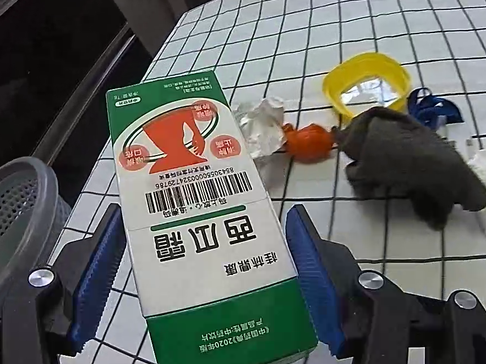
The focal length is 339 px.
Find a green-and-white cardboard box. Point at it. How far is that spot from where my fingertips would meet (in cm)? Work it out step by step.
Where the fingertips would meet: at (209, 229), depth ≈ 12.9 cm
Green-and-white cardboard box: at (203, 217), depth ≈ 10.7 cm
Forward = object depth - fingertip depth = 10.7 - 12.9 = -2.2 cm
Right of the fingertips ≈ -0.2 cm
Down from the fingertips ≈ -1.0 cm
Total distance = sqrt(forward^2 + right^2 + down^2) = sqrt((-2.2)^2 + (-0.2)^2 + (-1.0)^2) = 2.4 cm
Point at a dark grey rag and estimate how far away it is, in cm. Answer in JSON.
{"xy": [413, 161], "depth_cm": 15.0}
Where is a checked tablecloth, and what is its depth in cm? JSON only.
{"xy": [478, 23], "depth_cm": 25.4}
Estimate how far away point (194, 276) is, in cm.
9.6
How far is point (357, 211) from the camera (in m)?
0.209
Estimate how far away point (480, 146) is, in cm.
18.6
